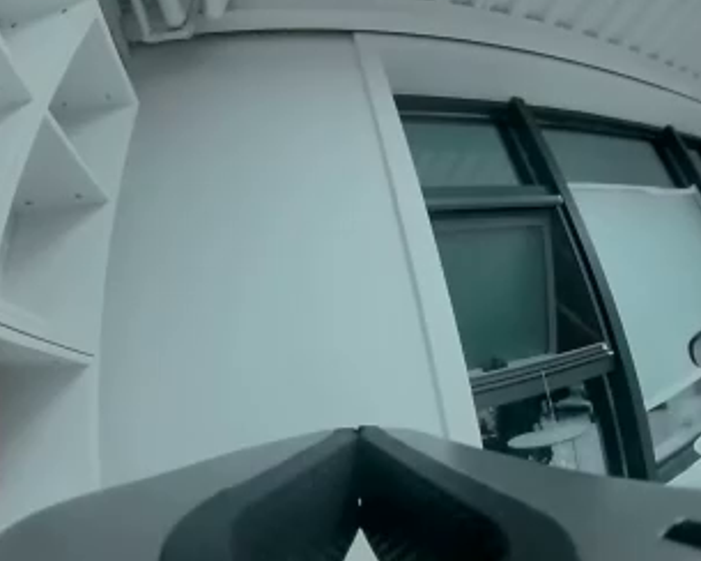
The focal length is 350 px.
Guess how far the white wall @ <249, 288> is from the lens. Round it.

0.93 metres.

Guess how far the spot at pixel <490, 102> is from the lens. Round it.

1.75 metres.

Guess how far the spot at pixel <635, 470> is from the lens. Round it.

1.15 metres.

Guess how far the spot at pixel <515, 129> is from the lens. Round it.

1.75 metres.

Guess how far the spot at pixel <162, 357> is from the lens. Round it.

0.83 metres.

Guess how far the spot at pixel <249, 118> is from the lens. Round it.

1.13 metres.

